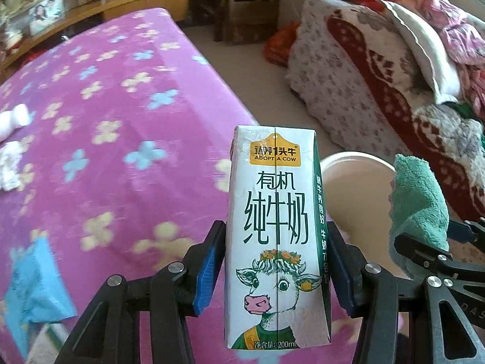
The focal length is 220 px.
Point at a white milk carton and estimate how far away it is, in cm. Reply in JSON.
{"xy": [277, 290], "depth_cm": 8.3}
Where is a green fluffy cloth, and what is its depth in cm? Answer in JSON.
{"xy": [419, 211], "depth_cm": 14.9}
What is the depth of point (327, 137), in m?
0.901
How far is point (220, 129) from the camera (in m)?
0.235
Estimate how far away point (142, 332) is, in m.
0.114
